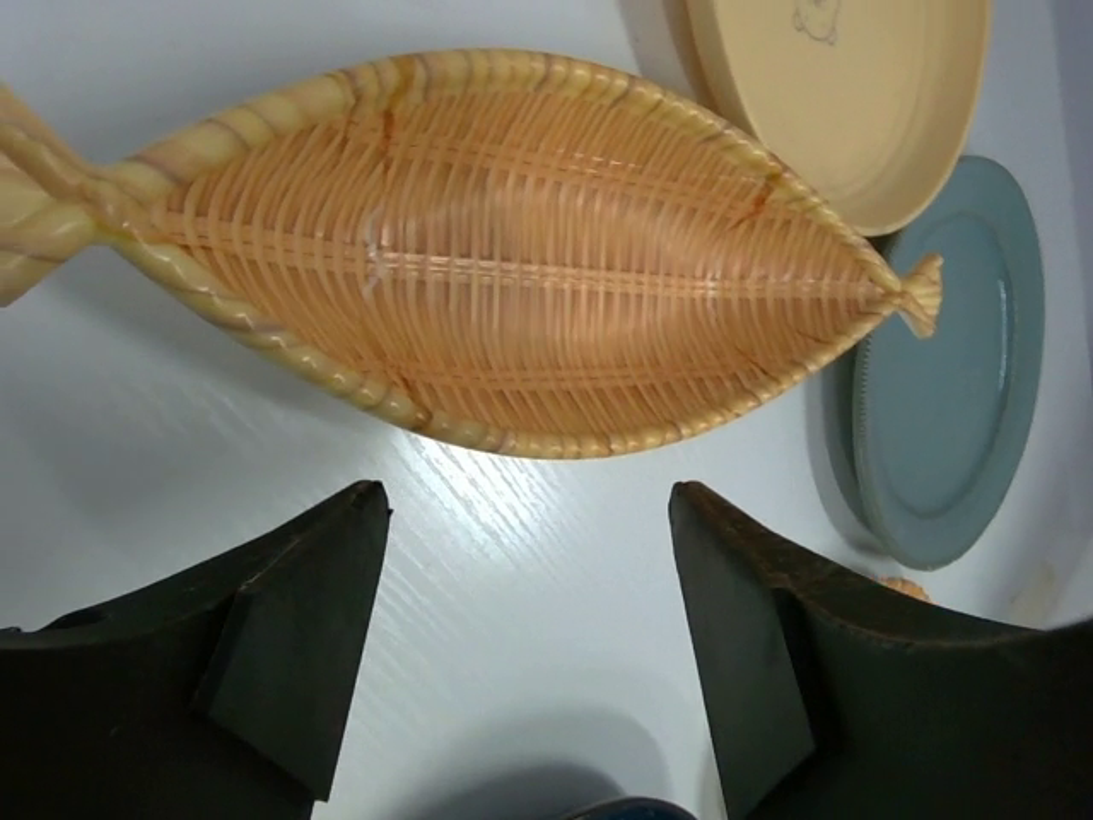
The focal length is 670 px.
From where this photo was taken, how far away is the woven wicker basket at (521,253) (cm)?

19.0

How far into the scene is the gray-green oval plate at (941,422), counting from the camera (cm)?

37.2

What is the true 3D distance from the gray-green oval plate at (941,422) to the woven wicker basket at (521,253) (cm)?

29.6

